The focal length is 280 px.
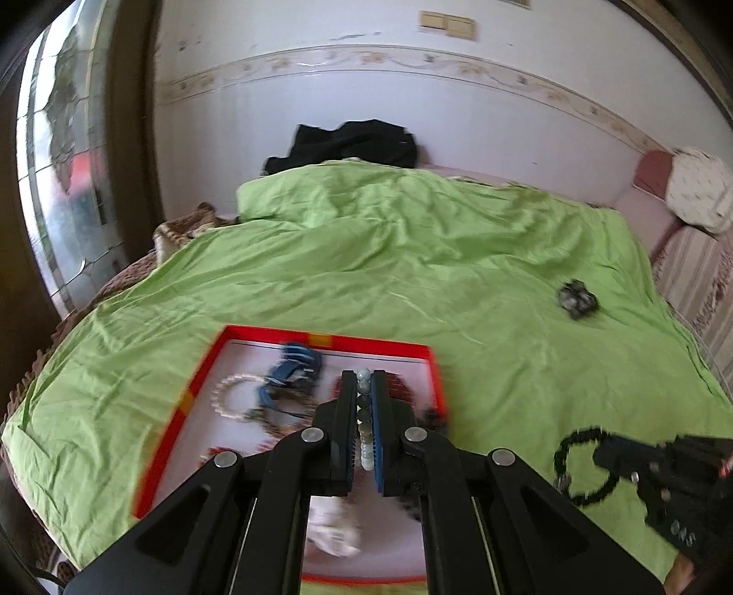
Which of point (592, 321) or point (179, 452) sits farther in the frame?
point (592, 321)

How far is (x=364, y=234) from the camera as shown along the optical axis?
1.840 feet

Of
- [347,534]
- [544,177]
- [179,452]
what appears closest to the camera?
[347,534]

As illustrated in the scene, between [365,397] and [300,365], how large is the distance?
0.662 ft

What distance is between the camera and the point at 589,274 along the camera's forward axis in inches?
20.78

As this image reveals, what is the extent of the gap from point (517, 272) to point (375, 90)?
2.175 feet

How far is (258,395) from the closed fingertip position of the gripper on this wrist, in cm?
17.8

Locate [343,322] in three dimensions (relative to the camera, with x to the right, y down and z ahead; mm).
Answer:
(-30, 24, 411)

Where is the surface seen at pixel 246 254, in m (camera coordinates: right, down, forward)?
(-0.226, -0.100, 0.504)

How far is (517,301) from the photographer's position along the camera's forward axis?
0.489 m

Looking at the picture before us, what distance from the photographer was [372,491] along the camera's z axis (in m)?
0.210

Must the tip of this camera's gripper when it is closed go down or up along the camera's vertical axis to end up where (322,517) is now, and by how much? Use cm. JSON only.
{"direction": "down", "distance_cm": 10.9}

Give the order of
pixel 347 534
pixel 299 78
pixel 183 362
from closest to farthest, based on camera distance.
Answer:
pixel 347 534
pixel 183 362
pixel 299 78

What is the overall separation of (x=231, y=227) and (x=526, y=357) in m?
0.620

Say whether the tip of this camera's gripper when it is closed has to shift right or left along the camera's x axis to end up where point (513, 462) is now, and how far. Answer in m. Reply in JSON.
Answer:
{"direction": "right", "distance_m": 0.041}

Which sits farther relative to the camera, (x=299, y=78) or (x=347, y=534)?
(x=299, y=78)

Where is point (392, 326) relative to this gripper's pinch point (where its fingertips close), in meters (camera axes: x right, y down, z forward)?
(0.042, -0.006, 0.283)

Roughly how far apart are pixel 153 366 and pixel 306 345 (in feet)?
0.695

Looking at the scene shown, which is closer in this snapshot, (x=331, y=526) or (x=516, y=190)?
(x=331, y=526)

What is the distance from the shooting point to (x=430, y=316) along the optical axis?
436mm

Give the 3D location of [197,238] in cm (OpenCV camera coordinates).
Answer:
(-35.2, -14.4, 50.9)

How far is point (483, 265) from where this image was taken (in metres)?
0.560

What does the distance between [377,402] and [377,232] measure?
510 mm

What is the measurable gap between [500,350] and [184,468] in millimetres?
424

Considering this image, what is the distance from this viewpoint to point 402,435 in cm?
8.0

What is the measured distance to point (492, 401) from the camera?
1.002 feet

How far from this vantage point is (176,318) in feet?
1.206
